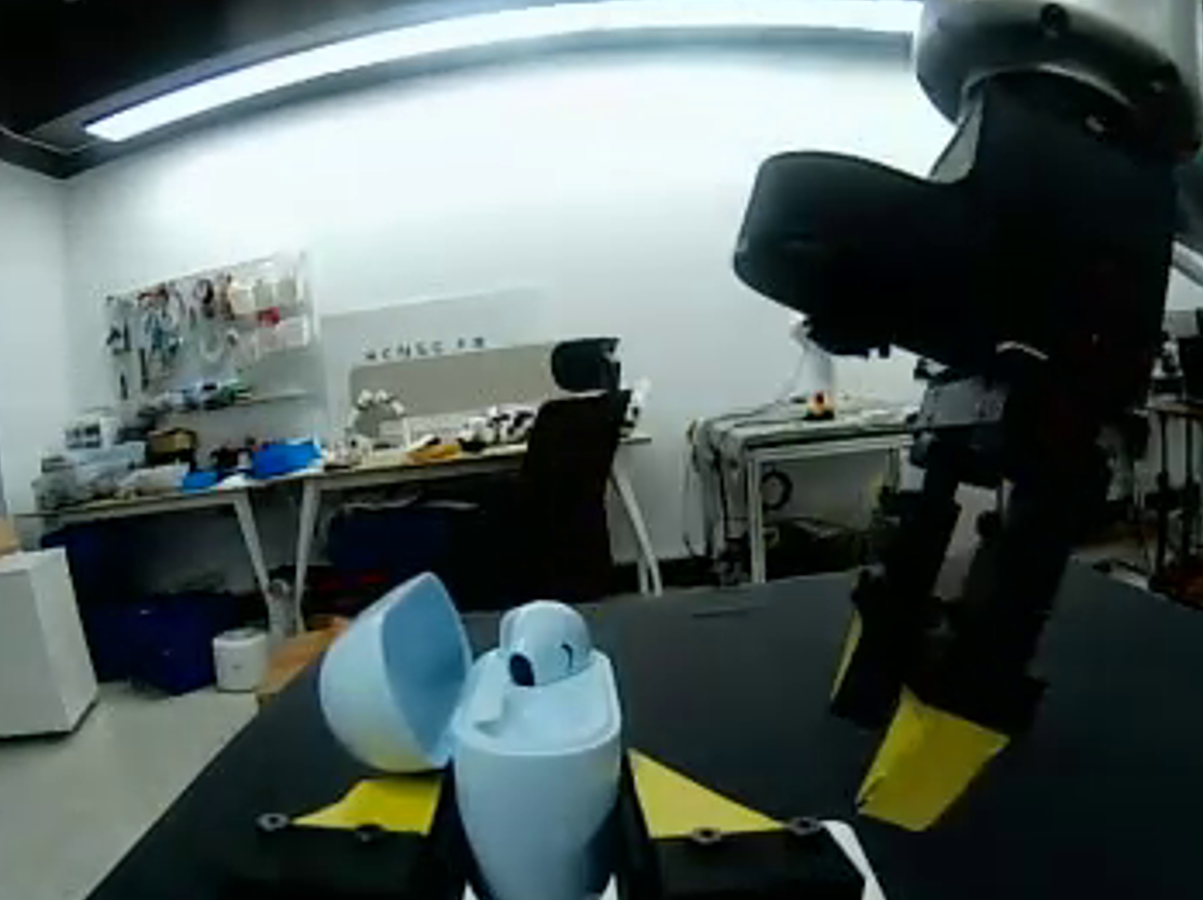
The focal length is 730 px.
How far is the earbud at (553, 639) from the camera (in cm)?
11.7
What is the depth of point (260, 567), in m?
2.689
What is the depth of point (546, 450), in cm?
202.6
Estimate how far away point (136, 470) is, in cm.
292.6
